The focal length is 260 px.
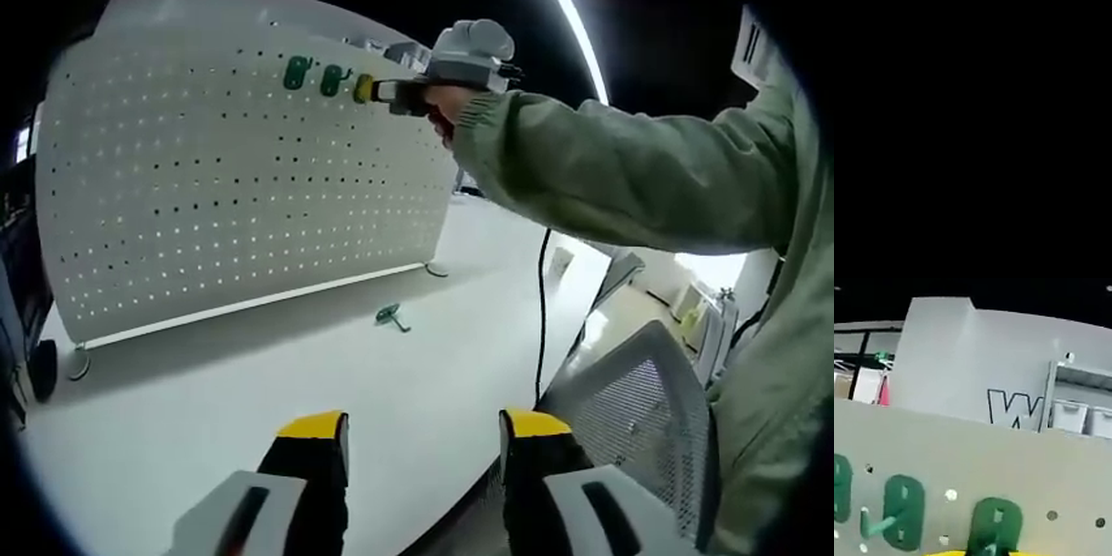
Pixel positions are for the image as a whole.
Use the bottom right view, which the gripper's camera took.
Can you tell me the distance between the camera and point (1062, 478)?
0.11m

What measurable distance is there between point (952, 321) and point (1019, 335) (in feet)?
2.47

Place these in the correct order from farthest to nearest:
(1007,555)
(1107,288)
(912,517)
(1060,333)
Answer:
(1060,333)
(1107,288)
(912,517)
(1007,555)

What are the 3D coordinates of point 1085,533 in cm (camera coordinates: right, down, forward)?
(5.5, 5.7, 10.8)

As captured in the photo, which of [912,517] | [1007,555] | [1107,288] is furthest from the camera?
[1107,288]

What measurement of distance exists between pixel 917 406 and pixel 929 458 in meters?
2.60

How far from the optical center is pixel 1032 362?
8.600ft

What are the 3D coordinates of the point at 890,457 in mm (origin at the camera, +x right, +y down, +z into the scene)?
(-45, 21, 134)

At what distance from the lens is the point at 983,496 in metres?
0.12

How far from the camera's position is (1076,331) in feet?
8.43

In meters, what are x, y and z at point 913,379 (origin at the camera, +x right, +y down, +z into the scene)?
(-0.639, -0.407, 2.697)

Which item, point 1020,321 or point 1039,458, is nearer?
point 1039,458

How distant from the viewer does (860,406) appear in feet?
0.46

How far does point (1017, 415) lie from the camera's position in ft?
8.53

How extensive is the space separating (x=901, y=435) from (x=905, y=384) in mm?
2685

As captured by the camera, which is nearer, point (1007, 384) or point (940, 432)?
point (940, 432)

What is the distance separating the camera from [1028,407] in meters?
2.58

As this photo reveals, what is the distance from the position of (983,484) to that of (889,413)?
6.4 cm

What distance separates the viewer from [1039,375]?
2.59 m

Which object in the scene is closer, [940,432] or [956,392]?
[940,432]

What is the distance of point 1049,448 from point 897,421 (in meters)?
0.08

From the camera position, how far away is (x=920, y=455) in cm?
13.0

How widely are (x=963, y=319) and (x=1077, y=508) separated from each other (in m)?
2.82
